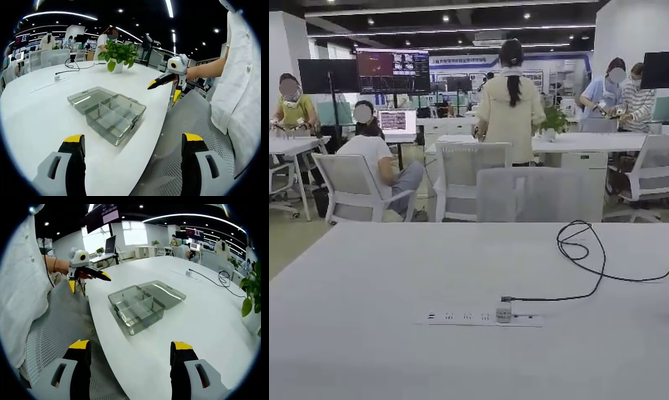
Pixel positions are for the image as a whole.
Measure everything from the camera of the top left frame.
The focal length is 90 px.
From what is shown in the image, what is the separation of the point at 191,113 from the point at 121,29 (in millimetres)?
5935

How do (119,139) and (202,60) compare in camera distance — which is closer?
(119,139)

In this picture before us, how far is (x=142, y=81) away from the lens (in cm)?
70.7

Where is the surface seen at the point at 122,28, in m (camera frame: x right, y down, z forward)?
(-0.591, -4.261, 4.017)

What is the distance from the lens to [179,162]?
119mm

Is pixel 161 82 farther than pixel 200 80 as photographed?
No

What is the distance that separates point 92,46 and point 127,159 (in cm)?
609.1

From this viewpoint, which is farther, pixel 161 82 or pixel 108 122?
pixel 161 82

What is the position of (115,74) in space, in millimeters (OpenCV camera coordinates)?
(-148, -205, 725)

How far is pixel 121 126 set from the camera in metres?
0.22

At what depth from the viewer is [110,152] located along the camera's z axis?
0.540ft

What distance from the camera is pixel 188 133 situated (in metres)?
0.18

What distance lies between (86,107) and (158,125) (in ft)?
0.81

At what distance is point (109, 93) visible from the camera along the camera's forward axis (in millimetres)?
342

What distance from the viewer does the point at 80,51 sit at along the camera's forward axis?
230.7cm

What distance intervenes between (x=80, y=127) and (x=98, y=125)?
73mm

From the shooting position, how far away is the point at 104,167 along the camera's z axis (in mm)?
128
